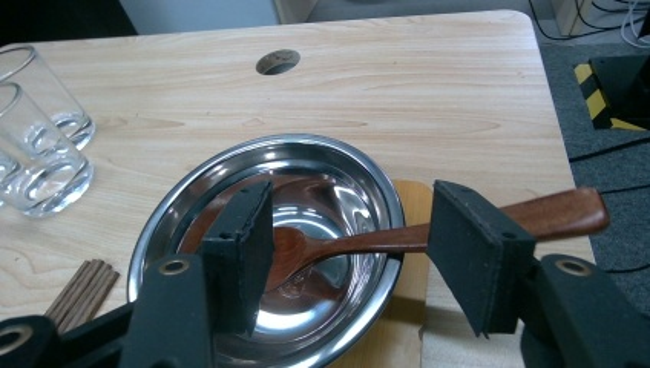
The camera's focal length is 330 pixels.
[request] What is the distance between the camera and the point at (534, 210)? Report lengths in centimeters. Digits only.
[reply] 8.7
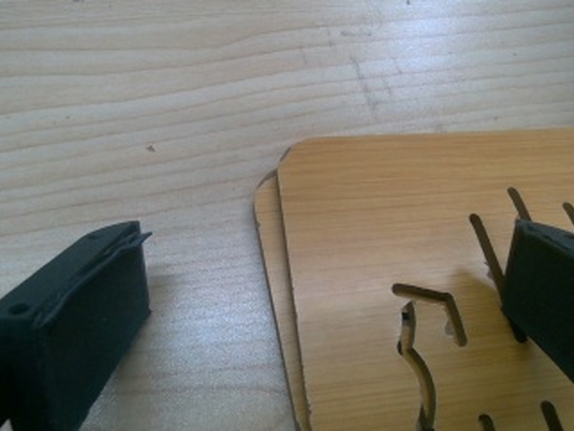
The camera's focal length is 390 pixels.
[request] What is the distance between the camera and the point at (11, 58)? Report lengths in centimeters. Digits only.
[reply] 13.5
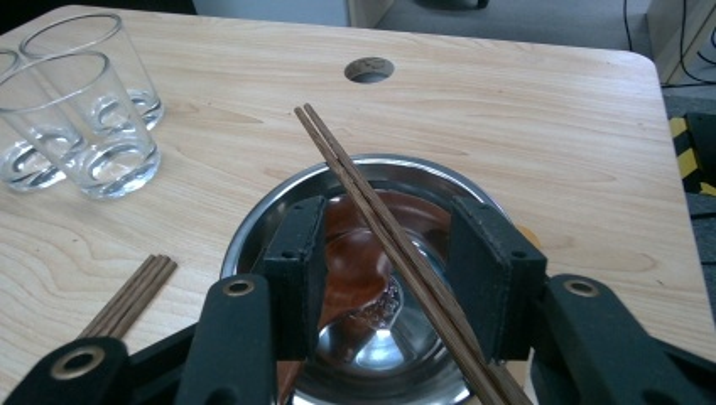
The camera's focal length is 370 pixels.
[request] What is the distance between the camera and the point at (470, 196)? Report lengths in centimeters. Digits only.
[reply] 18.4
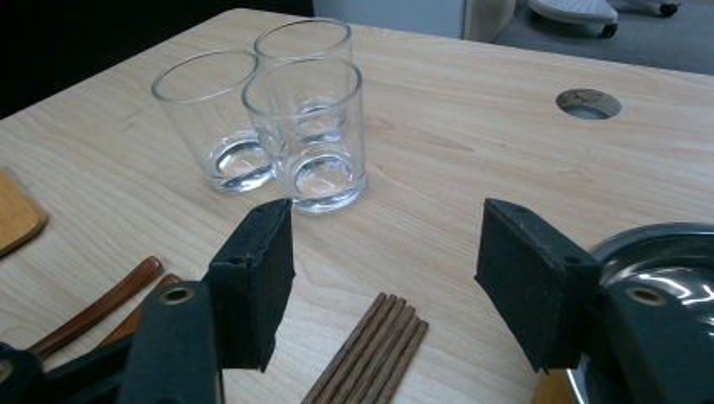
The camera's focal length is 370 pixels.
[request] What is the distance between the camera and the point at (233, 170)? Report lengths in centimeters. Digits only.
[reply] 27.6
